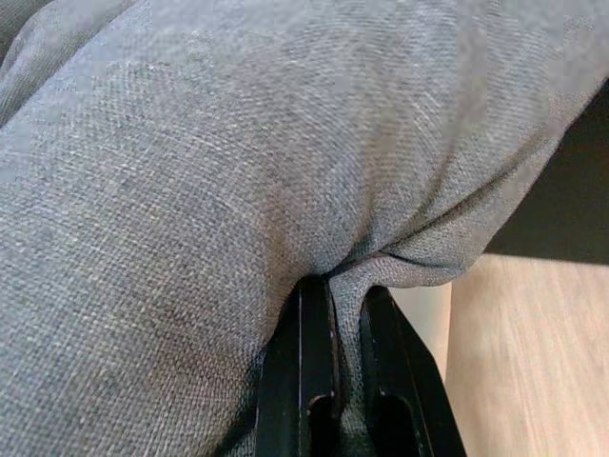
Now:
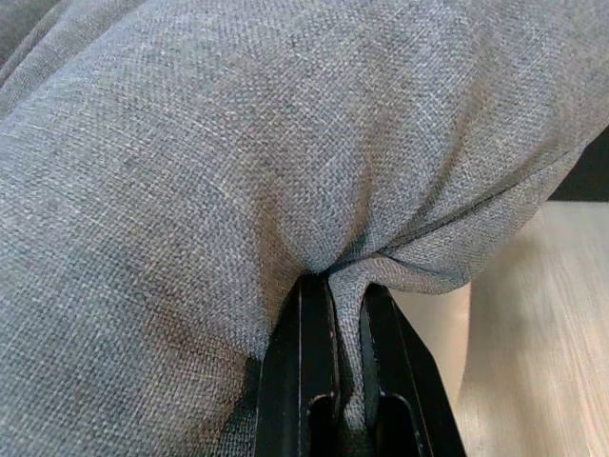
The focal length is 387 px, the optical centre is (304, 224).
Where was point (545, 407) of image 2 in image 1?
[498, 437]
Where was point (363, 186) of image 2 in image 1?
moved
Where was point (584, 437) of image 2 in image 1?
out of view
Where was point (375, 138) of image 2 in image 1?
moved
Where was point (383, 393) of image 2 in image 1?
on the gripper
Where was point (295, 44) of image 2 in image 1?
moved
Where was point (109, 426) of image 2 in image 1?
out of view
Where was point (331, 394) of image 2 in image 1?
on the gripper
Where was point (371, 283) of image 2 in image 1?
on the gripper
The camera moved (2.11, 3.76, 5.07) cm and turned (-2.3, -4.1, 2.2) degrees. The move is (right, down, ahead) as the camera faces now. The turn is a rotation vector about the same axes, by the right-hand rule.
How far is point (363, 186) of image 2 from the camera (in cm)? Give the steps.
In image 1: it moved, so can't triangulate
Depth ~ 7.6 cm
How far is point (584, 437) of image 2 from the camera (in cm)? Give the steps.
In image 1: out of view, so can't triangulate
Depth ~ 44.4 cm
